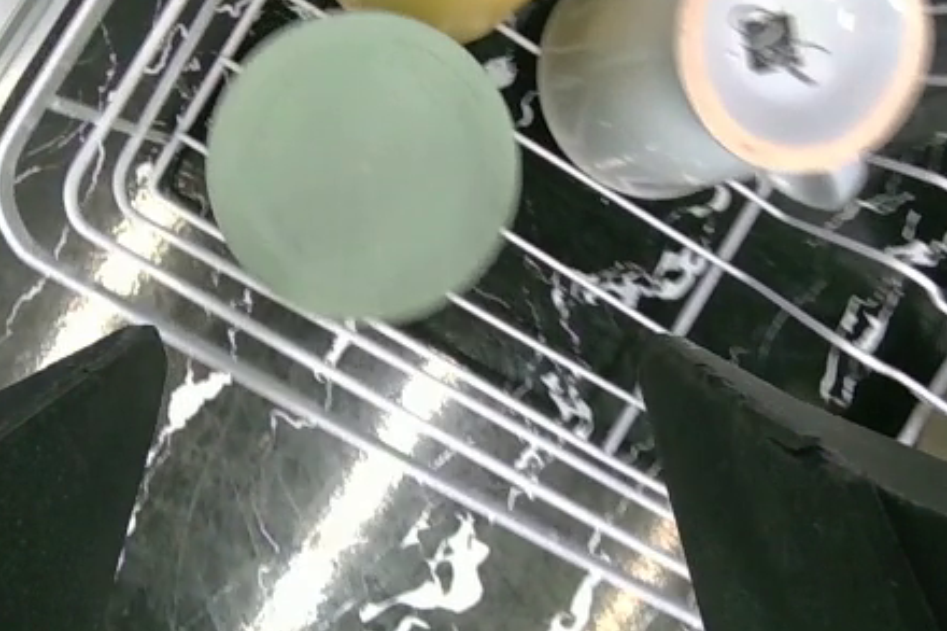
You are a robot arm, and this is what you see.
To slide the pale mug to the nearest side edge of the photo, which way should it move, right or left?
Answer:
right
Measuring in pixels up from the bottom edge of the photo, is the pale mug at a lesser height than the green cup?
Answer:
no
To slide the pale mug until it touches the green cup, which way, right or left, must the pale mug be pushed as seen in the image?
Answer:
left
